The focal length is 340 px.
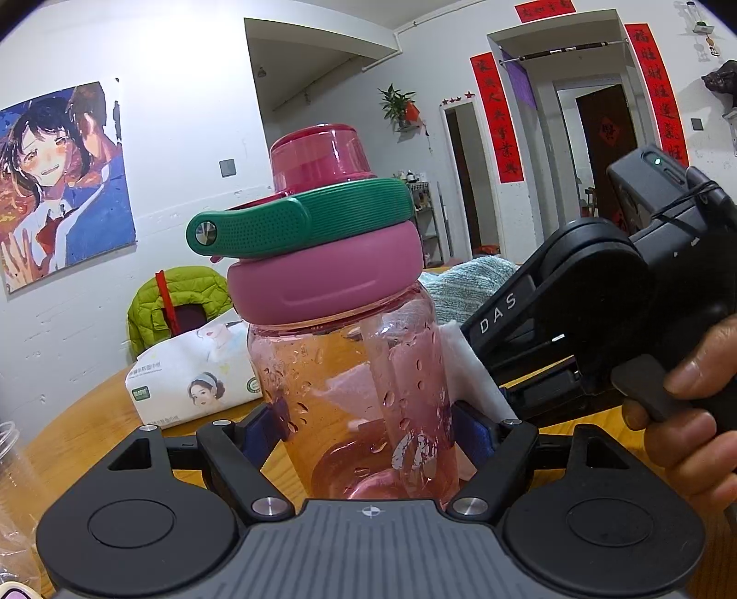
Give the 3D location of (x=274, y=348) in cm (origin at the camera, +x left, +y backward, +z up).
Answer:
(3.1, -10.3, -0.8)

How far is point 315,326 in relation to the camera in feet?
0.323

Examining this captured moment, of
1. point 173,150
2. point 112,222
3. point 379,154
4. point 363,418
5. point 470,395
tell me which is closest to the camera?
point 363,418

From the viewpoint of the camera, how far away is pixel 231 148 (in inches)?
61.37

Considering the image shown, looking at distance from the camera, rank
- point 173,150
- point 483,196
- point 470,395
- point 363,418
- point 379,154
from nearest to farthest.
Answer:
point 363,418 < point 470,395 < point 173,150 < point 483,196 < point 379,154

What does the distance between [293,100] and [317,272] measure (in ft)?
14.413

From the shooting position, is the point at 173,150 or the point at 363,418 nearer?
the point at 363,418

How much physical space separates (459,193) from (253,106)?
6.082 feet

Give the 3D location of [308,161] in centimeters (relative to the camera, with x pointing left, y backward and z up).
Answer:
(2.0, -9.5, 4.9)

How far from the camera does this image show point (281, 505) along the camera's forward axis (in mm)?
62

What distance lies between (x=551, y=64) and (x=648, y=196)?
4070mm

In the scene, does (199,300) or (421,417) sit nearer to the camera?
(421,417)

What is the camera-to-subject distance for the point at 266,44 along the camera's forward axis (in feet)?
6.956

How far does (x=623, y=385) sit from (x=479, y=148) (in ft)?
9.655

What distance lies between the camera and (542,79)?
2697 mm

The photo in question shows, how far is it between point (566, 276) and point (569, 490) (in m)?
0.070

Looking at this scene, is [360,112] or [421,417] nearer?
[421,417]

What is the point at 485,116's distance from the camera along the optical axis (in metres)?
2.317

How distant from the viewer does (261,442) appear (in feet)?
0.359

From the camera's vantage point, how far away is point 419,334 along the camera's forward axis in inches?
4.27

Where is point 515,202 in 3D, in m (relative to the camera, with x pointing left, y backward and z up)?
(-1.150, -2.470, 0.962)

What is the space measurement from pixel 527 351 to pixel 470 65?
3.047 m

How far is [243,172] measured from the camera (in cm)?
163.4
